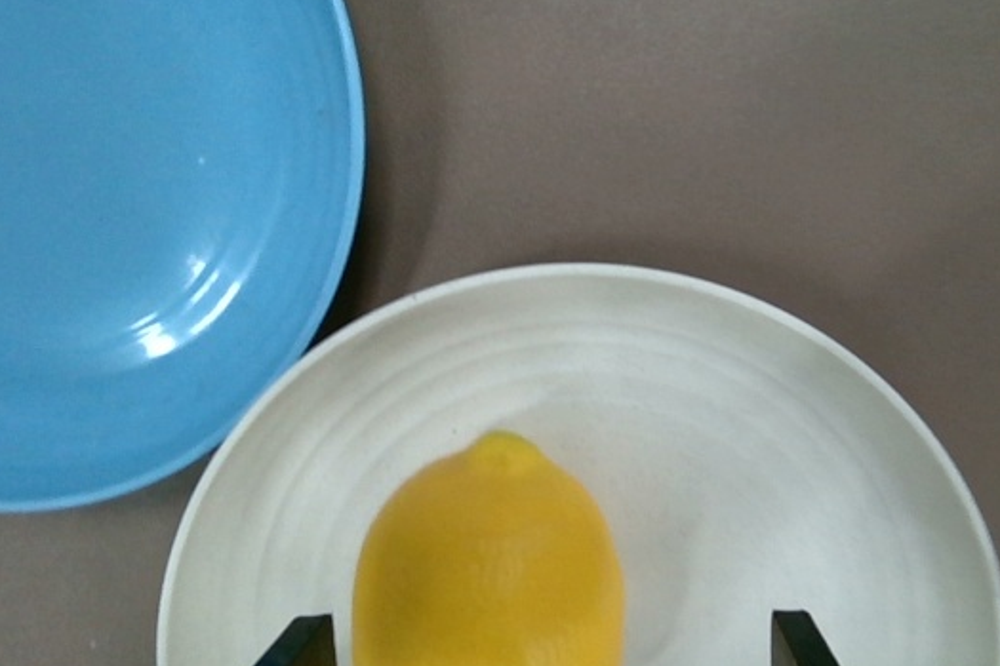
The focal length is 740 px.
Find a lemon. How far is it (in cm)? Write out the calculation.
Position in the image: (490, 581)
Edges: (353, 619), (621, 619)
Apparent span = 621 - 353 = 268 px
True span ≈ 6.6 cm
Distance = focal length × true span / apparent span = 740 × 6.6 / 268 = 18.2 cm
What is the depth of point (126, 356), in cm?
21.4
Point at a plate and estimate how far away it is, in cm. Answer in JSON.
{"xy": [760, 476], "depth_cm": 19.7}
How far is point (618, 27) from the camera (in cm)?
20.0
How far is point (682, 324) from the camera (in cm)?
18.8
